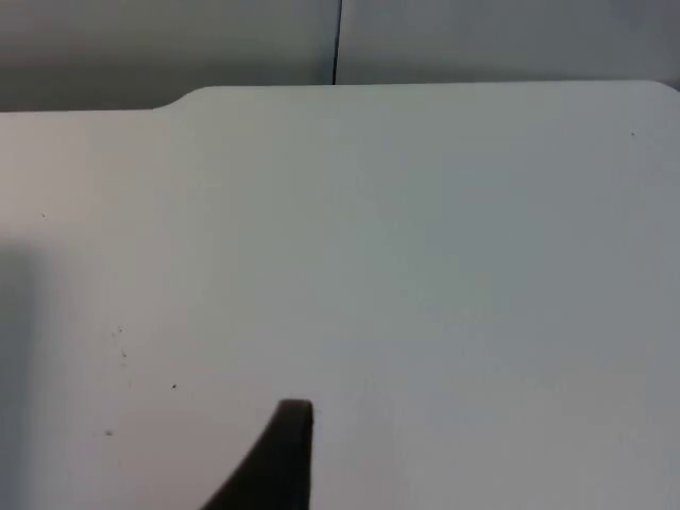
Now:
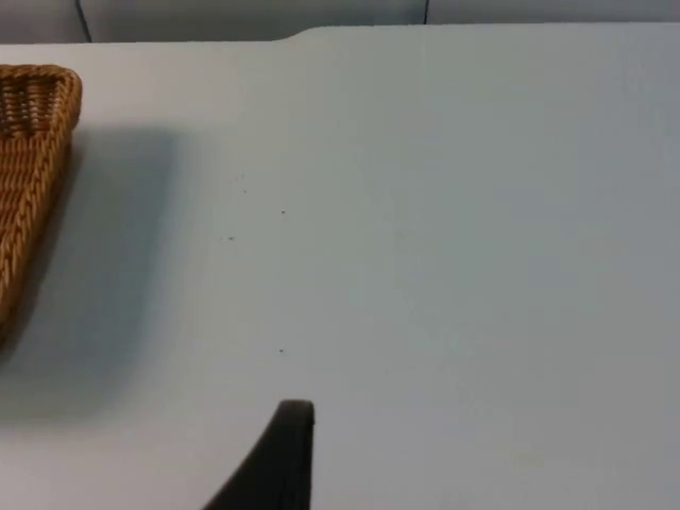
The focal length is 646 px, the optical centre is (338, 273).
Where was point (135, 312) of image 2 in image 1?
out of view
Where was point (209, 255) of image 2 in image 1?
[82, 469]
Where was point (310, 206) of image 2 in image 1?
[208, 382]
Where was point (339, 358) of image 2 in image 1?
out of view
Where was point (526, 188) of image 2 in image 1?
[456, 342]
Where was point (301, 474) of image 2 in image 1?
on the gripper
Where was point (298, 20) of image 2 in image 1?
[185, 74]
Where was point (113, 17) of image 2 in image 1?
out of view
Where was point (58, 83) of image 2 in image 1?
out of view
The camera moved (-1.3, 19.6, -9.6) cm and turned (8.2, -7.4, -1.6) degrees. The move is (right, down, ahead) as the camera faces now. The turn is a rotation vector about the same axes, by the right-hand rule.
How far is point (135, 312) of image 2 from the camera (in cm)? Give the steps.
Same point in image 1: out of view, so can't triangulate
Estimated depth ~ 47.5 cm
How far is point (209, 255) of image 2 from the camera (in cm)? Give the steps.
Same point in image 1: (82, 469)
Lens distortion: small
Without the rotation = (82, 469) rotated by (-8.2, 7.4, 1.6) degrees = (157, 558)
Shift in y = 558 - 255 = 303 px
Pixels from centre = 558 - 273 = 285 px
Depth = (focal length * move down - pixels from centre * move ahead) / shift = (646 * 19.6 - 285 * (-9.6)) / 303 = (12661.6 - (-2736)) / 303 = 15397.6 / 303 = 50.8 cm
